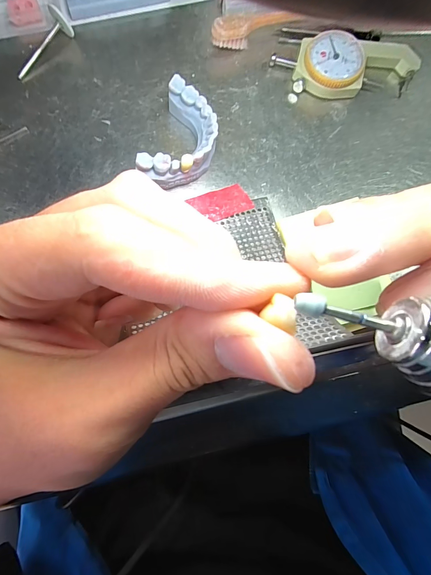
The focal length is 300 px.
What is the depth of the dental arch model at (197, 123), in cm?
18.1
